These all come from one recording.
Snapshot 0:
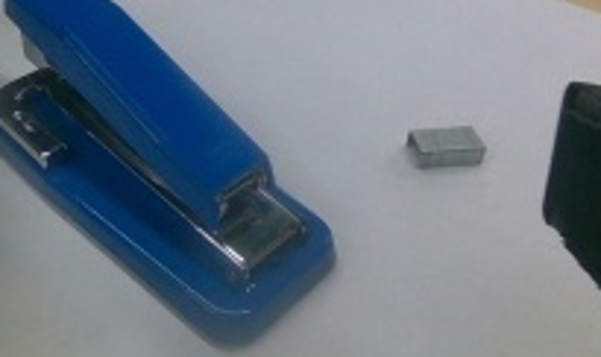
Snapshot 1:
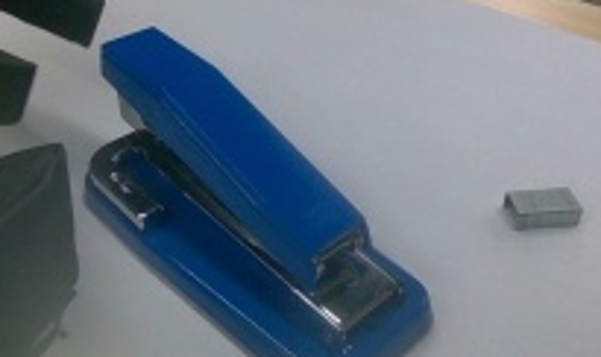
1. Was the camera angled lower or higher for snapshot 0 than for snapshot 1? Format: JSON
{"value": "lower"}
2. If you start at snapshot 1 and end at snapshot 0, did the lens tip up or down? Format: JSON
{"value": "down"}
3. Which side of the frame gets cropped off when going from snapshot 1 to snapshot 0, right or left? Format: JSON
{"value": "left"}
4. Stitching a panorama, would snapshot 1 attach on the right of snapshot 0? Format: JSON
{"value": "no"}
